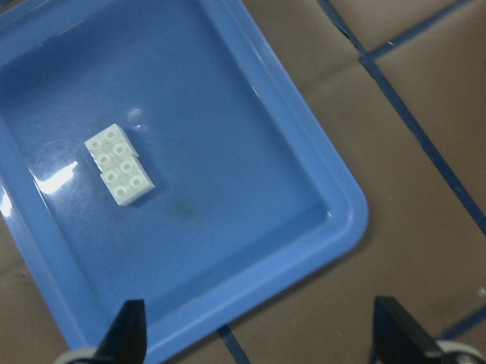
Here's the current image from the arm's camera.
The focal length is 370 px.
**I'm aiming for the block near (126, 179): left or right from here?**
left

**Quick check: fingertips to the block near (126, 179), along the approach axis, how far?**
15.5 centimeters

